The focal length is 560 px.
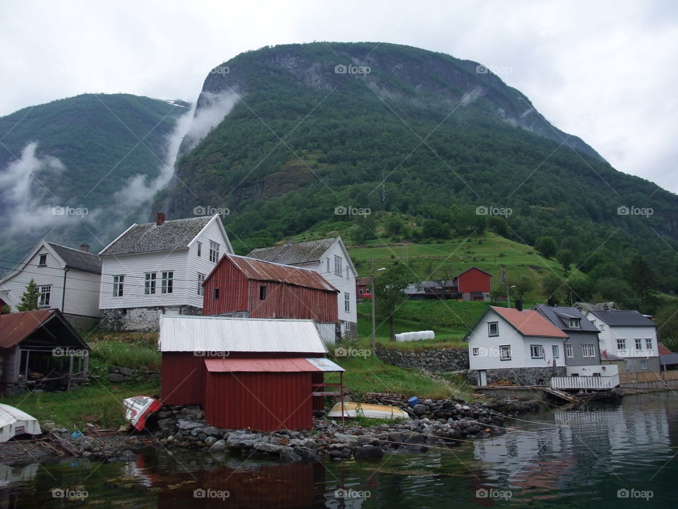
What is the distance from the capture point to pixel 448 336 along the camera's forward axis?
5809cm

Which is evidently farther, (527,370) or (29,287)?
(527,370)

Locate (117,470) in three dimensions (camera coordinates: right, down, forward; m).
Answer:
(-8.04, 7.83, 20.19)

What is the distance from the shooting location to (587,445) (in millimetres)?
24703

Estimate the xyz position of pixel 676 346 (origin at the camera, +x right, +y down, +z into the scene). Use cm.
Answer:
(4567, 1248, 7531)

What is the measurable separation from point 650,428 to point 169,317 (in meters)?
26.3

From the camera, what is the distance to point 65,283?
43281mm

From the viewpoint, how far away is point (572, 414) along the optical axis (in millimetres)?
37312

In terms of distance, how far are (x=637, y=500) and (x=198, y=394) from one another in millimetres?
19830

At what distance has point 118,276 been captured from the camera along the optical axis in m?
43.4

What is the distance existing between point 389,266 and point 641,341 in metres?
32.2

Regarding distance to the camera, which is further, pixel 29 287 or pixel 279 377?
pixel 29 287

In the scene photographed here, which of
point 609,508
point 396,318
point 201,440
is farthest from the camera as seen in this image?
point 396,318

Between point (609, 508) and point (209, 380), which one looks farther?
point (209, 380)

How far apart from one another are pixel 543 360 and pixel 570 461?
1182 inches

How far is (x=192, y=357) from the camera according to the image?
92.8 ft

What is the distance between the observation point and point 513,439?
26969 millimetres

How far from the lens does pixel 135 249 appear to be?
43.5 meters

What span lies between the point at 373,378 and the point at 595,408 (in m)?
17.1

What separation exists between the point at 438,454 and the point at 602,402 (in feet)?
90.3

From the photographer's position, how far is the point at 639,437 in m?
26.7

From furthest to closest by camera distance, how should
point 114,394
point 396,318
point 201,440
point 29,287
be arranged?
1. point 396,318
2. point 29,287
3. point 114,394
4. point 201,440

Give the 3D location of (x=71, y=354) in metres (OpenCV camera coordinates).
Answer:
(-14.03, 5.24, 29.19)
